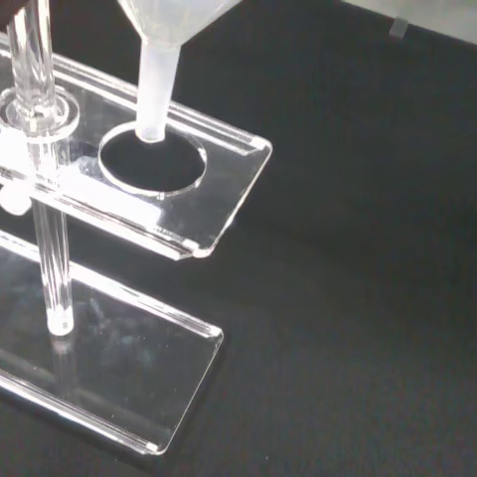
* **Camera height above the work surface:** 0.365 m
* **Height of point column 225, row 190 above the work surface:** 0.184 m
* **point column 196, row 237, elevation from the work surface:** 0.184 m
